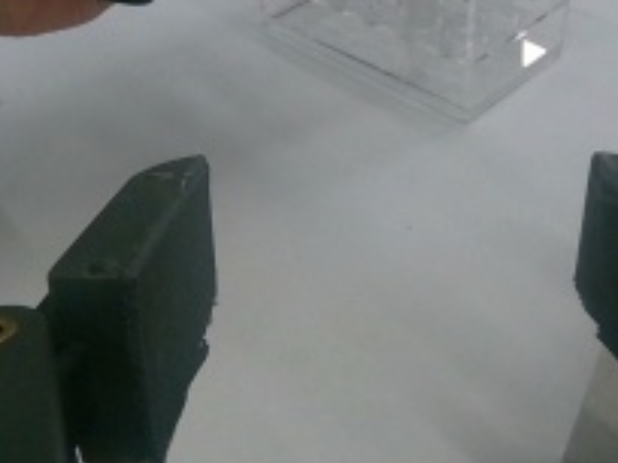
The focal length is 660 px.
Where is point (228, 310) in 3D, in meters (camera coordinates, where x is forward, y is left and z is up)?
(0.243, 0.029, -0.028)

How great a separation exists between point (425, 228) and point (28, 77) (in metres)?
0.24

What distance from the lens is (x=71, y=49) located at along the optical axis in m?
0.39

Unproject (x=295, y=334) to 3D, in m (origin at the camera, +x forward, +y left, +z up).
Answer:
(0.233, 0.004, -0.036)

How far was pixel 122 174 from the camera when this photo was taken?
0.996 feet

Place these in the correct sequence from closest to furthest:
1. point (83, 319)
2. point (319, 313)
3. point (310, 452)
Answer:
point (83, 319) → point (310, 452) → point (319, 313)

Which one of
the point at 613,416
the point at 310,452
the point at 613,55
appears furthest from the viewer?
the point at 613,55

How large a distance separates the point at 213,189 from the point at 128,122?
73 millimetres

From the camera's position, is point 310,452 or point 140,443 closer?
point 140,443

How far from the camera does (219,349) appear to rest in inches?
9.14

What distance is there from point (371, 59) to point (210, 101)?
0.09m

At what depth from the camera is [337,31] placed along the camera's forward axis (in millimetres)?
349

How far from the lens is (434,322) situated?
0.23 metres

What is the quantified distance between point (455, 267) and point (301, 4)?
0.21 meters

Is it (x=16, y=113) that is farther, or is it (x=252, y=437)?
(x=16, y=113)

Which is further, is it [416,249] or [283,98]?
[283,98]

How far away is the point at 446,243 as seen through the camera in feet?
0.83

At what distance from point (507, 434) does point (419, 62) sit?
0.590ft

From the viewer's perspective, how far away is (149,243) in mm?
78

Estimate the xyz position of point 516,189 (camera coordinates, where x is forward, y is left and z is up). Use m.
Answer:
(0.272, -0.087, 0.018)

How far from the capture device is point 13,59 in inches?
15.25

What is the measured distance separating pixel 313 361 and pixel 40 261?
0.400ft

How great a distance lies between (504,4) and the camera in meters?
0.30
